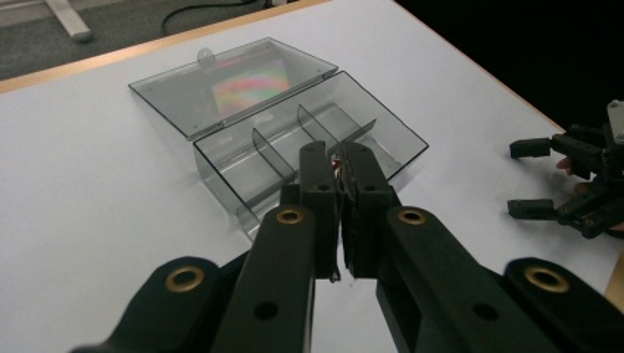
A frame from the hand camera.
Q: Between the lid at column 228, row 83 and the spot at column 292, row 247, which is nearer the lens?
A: The spot at column 292, row 247.
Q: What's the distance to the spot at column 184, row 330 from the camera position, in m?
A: Roughly 0.049 metres.
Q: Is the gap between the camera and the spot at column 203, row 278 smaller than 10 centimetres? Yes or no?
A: Yes.
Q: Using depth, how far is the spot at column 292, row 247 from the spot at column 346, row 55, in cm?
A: Roughly 41.1 centimetres.
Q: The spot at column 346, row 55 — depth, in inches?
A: Roughly 17.0 inches.
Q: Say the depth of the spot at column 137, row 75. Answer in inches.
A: Roughly 13.2 inches.
